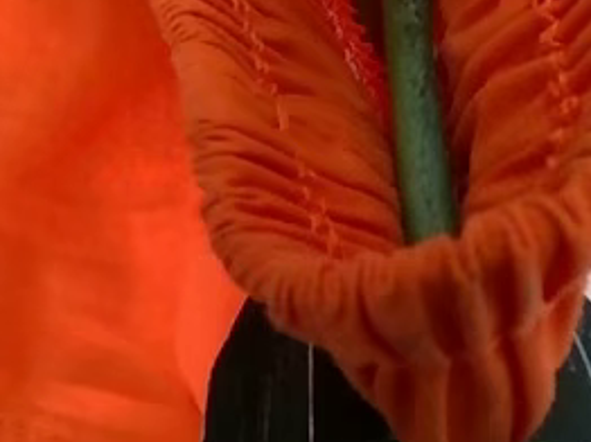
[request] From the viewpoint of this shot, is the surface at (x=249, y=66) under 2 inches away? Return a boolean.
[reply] False
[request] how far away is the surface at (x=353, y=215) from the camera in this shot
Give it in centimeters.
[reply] 6.8 centimeters
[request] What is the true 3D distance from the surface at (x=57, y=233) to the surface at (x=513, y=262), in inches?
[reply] 4.7 inches
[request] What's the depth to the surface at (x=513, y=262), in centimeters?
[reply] 5.6 centimeters
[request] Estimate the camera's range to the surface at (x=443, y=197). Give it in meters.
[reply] 0.070 meters
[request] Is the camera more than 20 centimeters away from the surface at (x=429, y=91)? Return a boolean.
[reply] False
